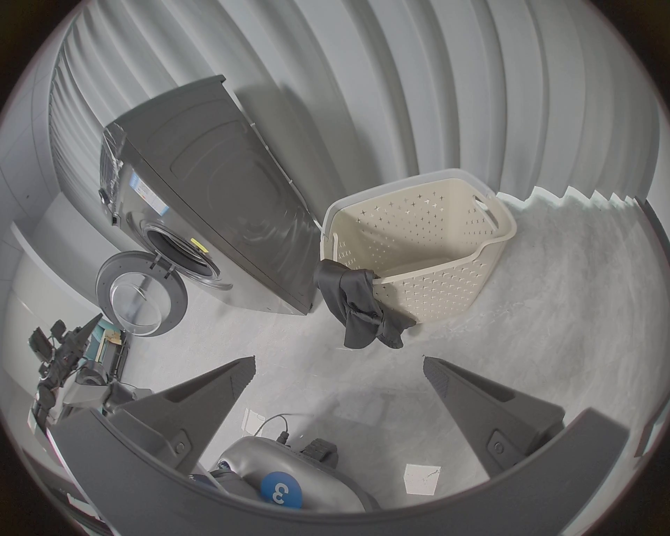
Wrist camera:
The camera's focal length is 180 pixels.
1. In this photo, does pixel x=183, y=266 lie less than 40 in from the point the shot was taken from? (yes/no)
Yes
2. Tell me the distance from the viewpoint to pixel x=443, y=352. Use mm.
459
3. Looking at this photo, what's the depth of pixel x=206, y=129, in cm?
33.4
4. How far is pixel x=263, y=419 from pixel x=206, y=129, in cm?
96.3
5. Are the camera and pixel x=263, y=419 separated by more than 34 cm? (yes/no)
Yes
